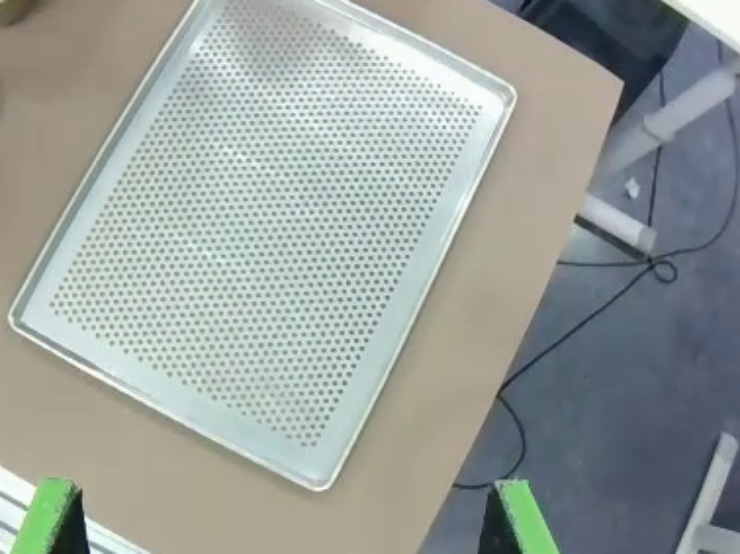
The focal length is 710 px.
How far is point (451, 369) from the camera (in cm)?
59.7
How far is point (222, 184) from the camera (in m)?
0.61
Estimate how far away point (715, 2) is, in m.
0.67
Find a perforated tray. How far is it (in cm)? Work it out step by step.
Pixel: (237, 265)
Endpoints: (112, 133), (424, 294)
Size in pixels = √((424 - 112)² + (294 - 133)²) = 351 px
True size ≈ 30.9 cm
Distance = focal length · true size / size in pixels = 710 · 30.9 / 351 = 62.5 cm
